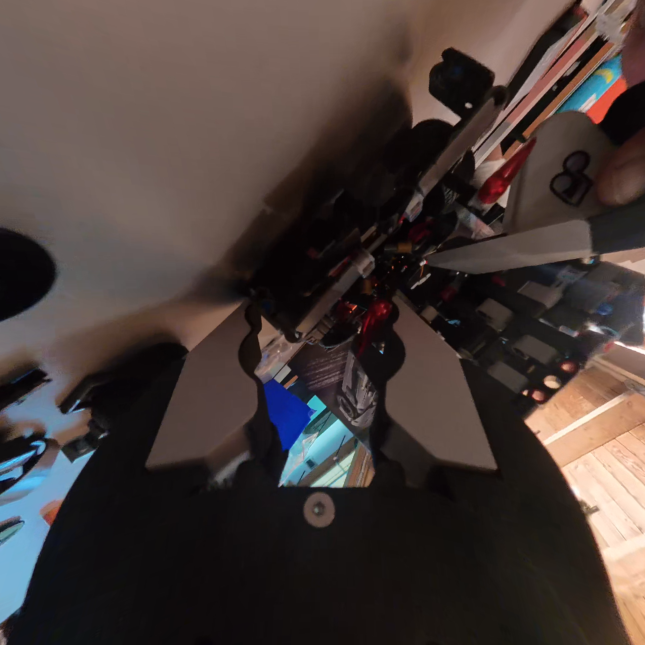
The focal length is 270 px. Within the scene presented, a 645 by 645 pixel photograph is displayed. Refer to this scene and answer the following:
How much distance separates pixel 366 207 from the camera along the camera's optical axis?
0.103m

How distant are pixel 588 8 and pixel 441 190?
290 millimetres

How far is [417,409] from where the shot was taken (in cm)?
7.3

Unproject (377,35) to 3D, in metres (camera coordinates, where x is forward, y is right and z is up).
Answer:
(0.079, 0.016, 0.084)

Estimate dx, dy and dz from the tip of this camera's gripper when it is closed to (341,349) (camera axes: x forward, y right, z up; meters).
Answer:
(0.333, 0.034, -0.064)

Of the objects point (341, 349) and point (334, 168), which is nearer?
point (334, 168)

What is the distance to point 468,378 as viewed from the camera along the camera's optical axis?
0.273 feet

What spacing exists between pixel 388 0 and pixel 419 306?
119 millimetres

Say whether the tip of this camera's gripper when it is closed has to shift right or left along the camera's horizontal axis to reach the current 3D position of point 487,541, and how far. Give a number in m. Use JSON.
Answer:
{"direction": "right", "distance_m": 0.027}

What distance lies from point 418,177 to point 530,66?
0.227 m

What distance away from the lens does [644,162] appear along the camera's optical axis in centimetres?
9.3

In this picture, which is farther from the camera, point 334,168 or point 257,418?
point 334,168

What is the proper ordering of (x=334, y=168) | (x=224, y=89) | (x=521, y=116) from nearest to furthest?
(x=224, y=89) < (x=334, y=168) < (x=521, y=116)

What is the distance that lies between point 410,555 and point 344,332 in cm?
10.1

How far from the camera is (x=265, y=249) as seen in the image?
123mm

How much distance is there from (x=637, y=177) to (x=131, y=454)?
0.177 meters

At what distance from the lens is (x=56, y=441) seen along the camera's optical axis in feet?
0.334

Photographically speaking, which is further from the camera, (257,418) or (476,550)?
(257,418)

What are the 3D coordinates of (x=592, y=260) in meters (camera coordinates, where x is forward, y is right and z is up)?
(0.120, 0.120, 0.027)

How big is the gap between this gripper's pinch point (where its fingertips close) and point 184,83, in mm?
109

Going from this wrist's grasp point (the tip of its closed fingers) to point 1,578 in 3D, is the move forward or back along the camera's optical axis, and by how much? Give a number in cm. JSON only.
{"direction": "forward", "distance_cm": 3.1}

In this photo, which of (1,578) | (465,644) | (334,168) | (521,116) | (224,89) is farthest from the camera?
(521,116)

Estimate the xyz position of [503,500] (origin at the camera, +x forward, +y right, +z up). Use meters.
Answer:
(0.054, 0.037, -0.036)

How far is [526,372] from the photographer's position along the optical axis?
4.57 inches

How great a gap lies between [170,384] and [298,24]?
95mm

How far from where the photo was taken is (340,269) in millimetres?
103

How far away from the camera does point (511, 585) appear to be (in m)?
0.041
